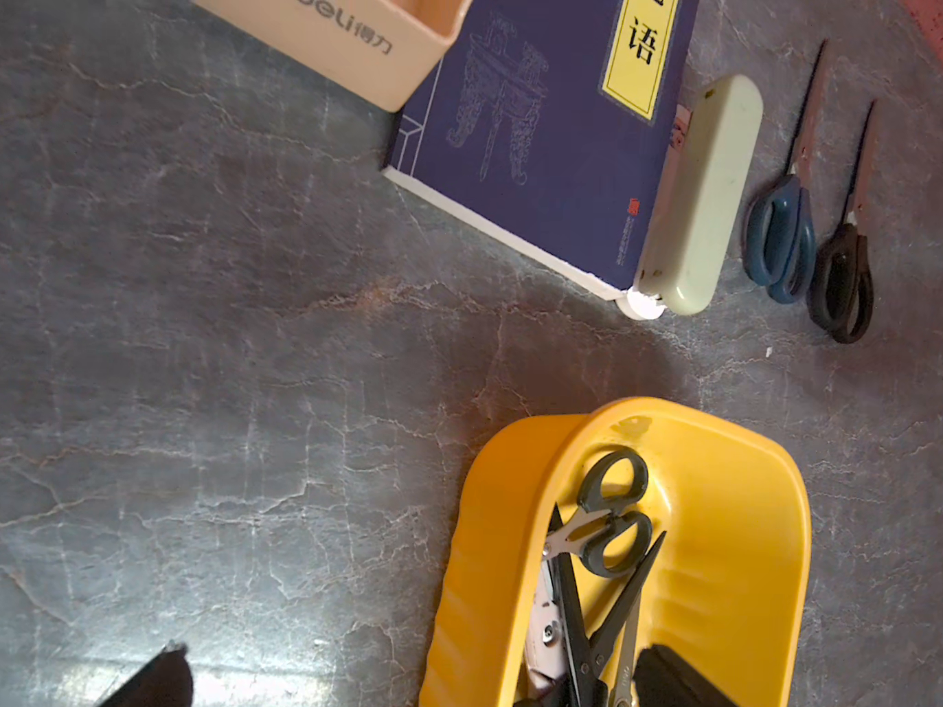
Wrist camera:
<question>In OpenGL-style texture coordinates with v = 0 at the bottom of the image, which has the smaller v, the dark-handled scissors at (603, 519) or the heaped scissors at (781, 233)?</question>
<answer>the dark-handled scissors</answer>
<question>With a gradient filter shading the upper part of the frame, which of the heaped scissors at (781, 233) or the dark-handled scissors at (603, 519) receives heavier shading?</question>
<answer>the heaped scissors</answer>
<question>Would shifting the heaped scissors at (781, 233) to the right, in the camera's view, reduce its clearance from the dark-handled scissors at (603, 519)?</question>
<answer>no</answer>
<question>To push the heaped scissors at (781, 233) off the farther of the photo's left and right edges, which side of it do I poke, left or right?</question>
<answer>right</answer>
